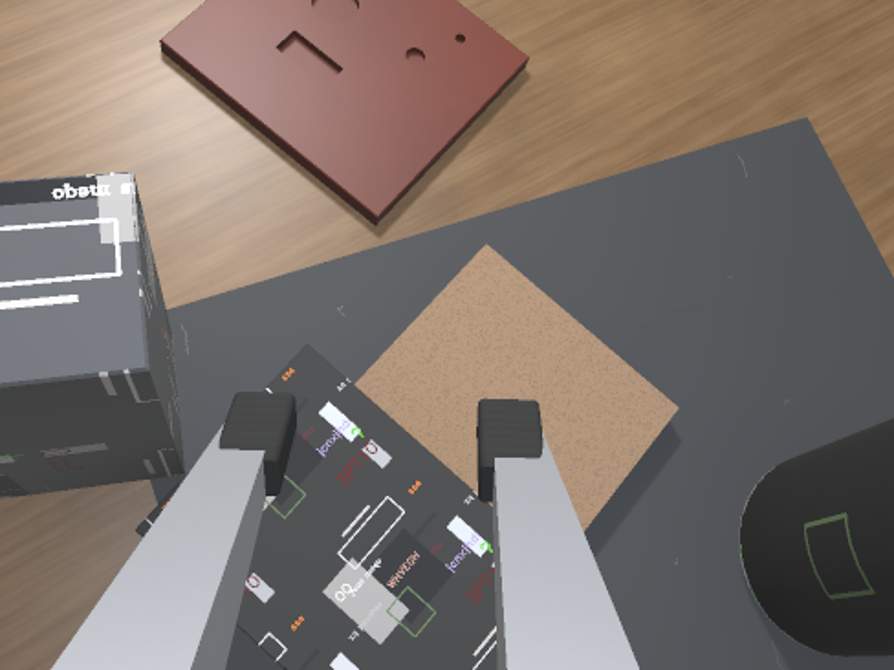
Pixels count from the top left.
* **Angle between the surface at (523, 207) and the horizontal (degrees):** 1°
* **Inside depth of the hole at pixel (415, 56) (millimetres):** 3 millimetres
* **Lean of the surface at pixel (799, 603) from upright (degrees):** 0°
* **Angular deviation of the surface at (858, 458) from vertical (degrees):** 0°
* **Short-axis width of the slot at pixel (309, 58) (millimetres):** 12 millimetres
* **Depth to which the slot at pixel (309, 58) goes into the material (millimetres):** 4 millimetres
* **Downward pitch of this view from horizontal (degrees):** 70°
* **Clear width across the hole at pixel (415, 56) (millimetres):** 8 millimetres
